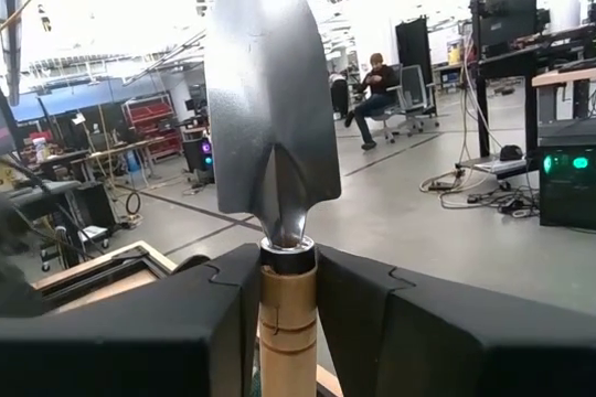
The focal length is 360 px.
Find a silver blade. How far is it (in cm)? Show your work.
Pixel: (274, 143)
Opposite edges: (211, 127), (331, 116)
Size in the image = √((331 − 211)² + (127 − 116)²) = 121 px
Physical size ≈ 3.2 cm
Distance from the camera = focal length × physical size ÷ size in the image = 360 × 3.2 ÷ 121 = 9.5 cm
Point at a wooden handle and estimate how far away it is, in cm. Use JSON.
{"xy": [289, 312], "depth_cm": 9.3}
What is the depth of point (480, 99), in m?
2.80
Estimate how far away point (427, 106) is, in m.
4.93
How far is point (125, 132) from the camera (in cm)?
530.1
